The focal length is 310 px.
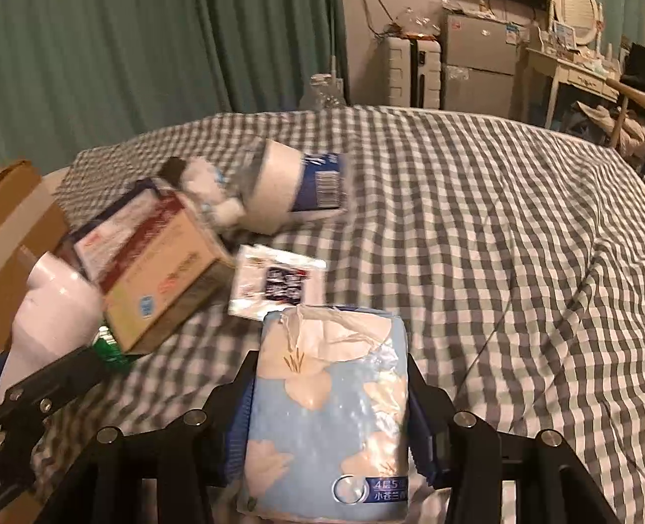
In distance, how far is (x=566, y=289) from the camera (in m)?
0.185

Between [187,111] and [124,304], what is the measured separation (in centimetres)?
178.9

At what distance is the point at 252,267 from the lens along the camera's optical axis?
20.1 cm

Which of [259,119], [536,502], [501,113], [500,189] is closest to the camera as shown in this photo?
[536,502]

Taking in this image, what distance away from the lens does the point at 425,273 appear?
0.703 ft

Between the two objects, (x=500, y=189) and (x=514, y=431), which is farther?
(x=500, y=189)

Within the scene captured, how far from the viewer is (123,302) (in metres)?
0.185

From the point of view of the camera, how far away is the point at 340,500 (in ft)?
0.208

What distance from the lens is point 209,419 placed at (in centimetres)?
7.1

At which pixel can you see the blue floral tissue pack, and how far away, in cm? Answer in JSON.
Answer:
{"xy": [330, 409], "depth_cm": 8.0}

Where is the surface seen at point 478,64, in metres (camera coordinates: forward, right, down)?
(1.141, 0.753, -0.984)

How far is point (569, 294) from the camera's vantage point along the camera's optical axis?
0.182 metres

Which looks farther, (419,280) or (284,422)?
(419,280)

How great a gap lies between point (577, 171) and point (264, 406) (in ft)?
1.369

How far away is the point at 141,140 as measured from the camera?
440 millimetres

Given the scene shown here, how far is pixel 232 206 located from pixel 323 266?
0.083 meters

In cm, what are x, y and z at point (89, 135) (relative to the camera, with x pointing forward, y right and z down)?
(86.7, -90.4, -50.5)

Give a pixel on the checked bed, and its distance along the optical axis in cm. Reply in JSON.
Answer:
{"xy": [506, 224], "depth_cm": 23.6}

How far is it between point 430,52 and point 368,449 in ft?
5.174
